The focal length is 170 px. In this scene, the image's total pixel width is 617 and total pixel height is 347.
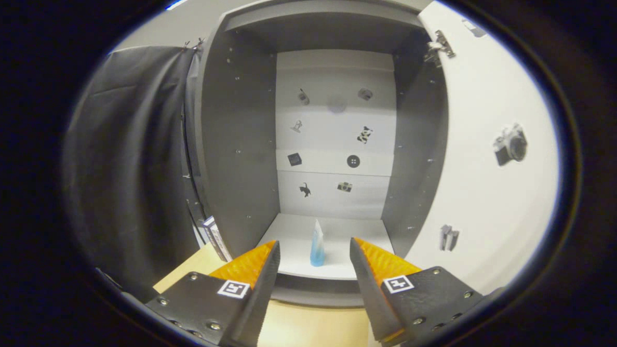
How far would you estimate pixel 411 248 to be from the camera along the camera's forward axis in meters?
0.26

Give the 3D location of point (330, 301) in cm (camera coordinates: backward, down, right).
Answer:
(-35.0, 42.2, 6.0)

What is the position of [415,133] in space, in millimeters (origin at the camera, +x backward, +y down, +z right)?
(-294, -97, 222)

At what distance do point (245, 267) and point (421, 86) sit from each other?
0.40 m

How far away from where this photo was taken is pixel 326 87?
0.43m

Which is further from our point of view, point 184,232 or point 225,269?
point 184,232

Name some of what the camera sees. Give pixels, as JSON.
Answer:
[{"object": "bottle", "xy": [317, 244]}, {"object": "hinge", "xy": [438, 45]}]

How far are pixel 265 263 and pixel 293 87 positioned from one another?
1.637ft

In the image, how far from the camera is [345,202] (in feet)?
1.70

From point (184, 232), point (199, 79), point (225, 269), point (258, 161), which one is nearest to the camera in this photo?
point (225, 269)

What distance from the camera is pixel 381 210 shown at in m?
0.50

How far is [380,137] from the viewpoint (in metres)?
0.44

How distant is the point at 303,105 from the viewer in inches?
18.05

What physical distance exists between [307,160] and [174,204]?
2.758 ft

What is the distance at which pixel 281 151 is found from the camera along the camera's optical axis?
1.663ft

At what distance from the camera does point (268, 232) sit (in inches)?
17.01

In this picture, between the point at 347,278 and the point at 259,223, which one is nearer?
the point at 347,278

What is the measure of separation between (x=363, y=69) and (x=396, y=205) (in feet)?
1.48
